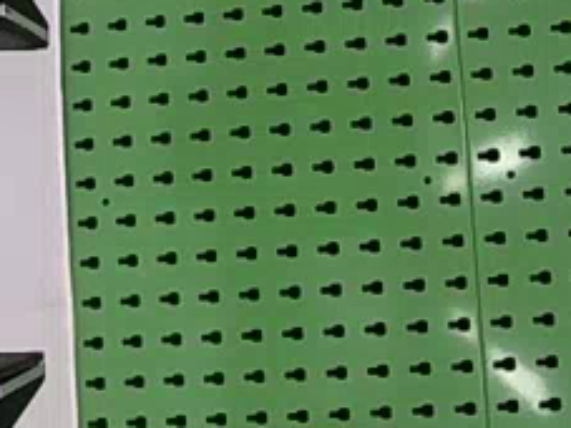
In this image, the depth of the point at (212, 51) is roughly 0.672 m.
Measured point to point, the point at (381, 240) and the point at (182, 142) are 0.271 m apart.
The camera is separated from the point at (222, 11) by 0.672 m.
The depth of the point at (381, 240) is 0.652 m.
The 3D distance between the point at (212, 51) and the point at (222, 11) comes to 0.052 m.
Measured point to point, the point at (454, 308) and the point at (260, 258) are 0.238 m apart.
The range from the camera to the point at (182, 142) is 0.673 m.
